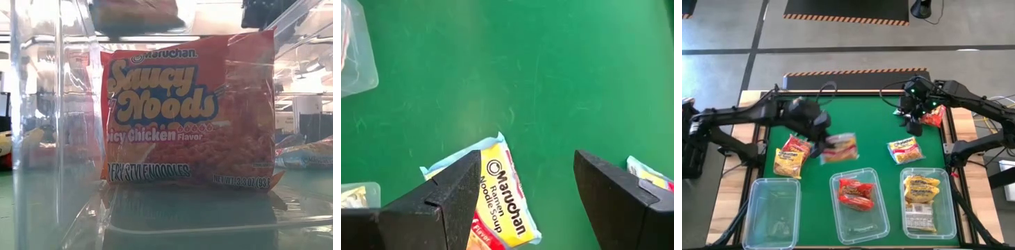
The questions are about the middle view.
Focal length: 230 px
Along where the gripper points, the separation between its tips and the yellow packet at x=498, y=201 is 128mm.
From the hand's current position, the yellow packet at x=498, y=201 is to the left.
